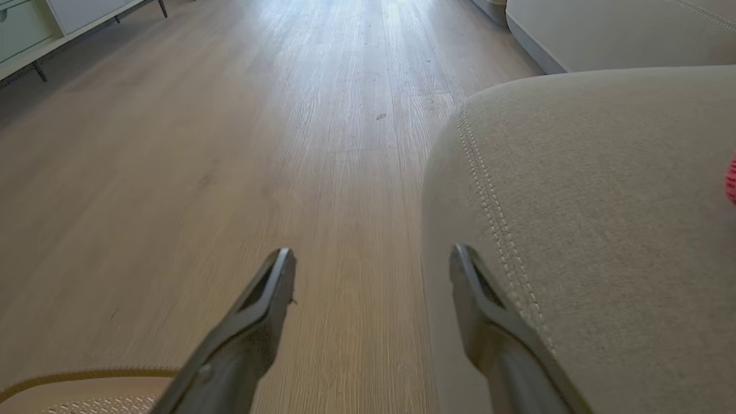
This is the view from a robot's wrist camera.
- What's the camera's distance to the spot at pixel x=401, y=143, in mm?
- Maybe 979 millimetres.
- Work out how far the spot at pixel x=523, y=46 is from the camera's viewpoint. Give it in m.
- Depth: 1.263 metres.
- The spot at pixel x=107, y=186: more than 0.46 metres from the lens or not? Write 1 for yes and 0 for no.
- 1
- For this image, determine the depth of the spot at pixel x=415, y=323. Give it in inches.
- That's 23.3 inches.
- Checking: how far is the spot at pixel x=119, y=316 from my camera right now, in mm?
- Depth: 648 millimetres.
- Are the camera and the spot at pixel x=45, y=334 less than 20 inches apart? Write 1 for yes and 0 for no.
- 0
